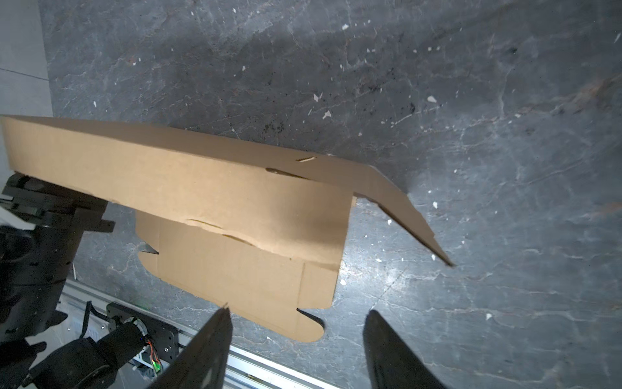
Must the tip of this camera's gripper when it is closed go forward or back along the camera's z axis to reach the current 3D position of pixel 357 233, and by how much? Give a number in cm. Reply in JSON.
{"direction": "forward", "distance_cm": 18.0}

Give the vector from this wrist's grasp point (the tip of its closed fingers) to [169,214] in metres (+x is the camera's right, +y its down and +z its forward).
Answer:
(-0.089, -0.038, 0.053)

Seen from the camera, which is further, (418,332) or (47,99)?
(47,99)

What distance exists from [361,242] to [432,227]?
0.081m

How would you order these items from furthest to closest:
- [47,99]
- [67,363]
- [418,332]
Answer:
[47,99], [67,363], [418,332]

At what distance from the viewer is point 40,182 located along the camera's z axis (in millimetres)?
216

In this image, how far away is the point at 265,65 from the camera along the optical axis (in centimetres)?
28.5

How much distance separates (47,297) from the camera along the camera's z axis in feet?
0.749

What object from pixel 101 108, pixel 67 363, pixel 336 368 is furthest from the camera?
pixel 101 108

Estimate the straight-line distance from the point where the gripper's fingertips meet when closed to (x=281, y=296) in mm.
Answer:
248

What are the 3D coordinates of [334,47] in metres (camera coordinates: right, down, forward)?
(0.041, -0.161, 0.254)

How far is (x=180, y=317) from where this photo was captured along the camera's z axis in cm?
40.8

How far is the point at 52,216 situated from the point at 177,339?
31.6 cm

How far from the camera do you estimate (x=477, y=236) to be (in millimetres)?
233

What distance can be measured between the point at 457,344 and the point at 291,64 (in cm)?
37.1

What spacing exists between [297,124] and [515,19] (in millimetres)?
227

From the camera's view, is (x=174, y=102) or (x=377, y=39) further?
(x=174, y=102)

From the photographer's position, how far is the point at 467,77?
21.7 centimetres

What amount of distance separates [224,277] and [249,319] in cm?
7.5

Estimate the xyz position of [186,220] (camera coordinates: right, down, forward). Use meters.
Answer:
(-0.077, 0.016, 0.147)

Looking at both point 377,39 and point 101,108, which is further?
point 101,108

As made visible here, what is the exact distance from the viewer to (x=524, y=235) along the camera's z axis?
21.9 cm

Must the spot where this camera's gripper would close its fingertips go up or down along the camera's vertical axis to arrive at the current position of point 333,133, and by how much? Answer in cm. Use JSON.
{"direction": "up", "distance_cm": 12.1}

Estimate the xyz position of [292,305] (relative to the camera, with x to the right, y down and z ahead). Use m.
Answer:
(-0.010, 0.152, 0.321)

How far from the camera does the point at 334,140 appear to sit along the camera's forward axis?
26.9cm

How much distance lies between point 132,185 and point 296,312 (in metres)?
0.262

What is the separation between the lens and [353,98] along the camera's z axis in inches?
10.04
